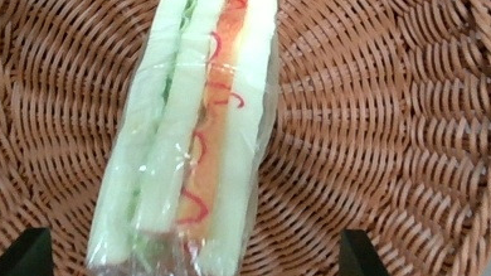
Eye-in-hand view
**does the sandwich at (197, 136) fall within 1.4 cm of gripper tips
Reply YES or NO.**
NO.

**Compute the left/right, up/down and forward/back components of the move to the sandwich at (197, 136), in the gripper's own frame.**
Left by 0.1 cm, up by 3.3 cm, forward by 0.6 cm.

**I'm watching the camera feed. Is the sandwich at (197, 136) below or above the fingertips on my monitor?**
Above.

